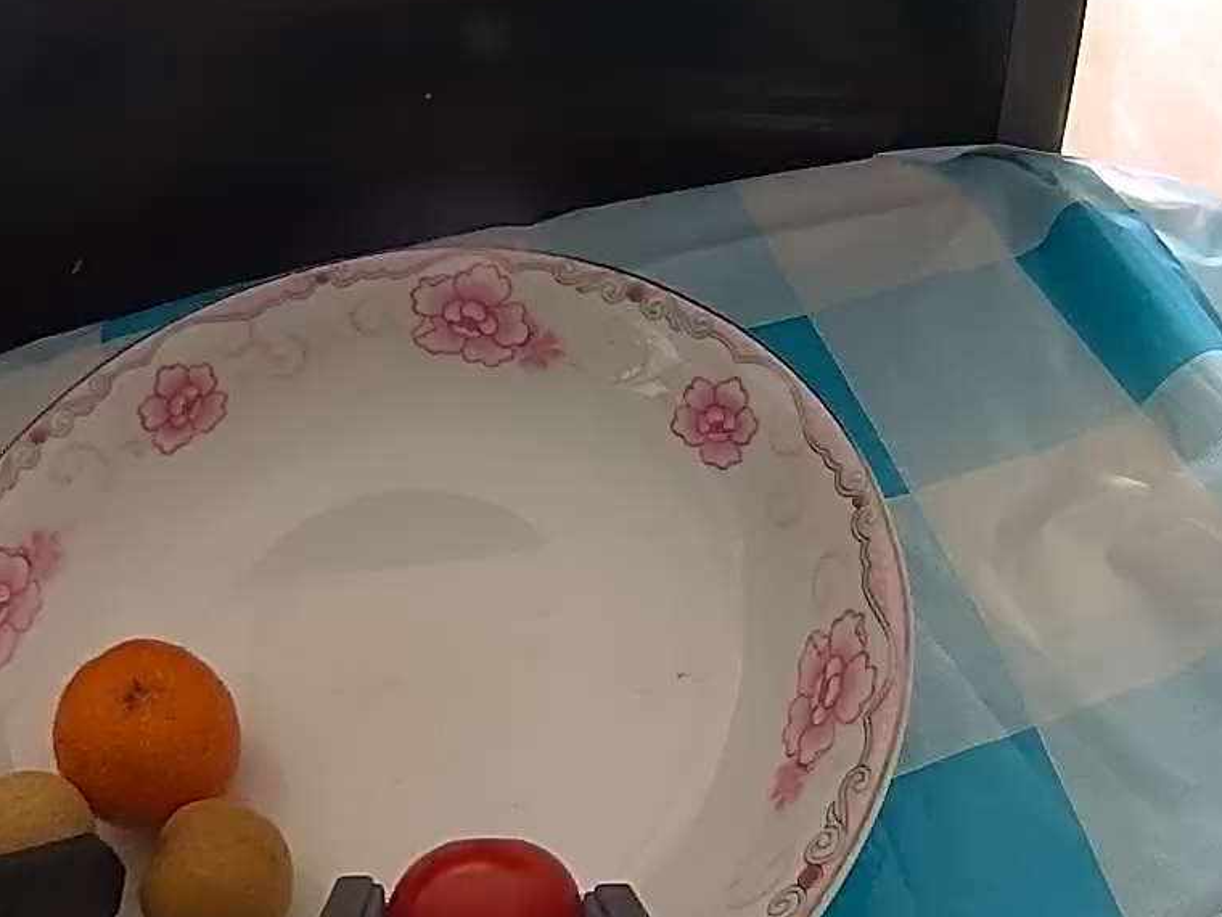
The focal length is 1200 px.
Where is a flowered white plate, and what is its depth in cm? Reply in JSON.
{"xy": [508, 541], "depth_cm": 23.6}
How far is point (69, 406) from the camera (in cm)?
24.2
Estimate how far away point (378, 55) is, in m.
0.257
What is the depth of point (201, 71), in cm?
25.5
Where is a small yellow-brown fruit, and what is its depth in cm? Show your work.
Pixel: (214, 890)
Opposite edges: (155, 857), (283, 913)
Span in the image = sqrt((283 - 155)^2 + (913 - 857)^2) = 140 px
Actual span: about 2.3 cm
Depth = focal length * actual span / span in the image = 1200 * 2.3 / 140 = 19.7 cm
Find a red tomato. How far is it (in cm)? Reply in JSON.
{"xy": [481, 911], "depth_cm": 13.6}
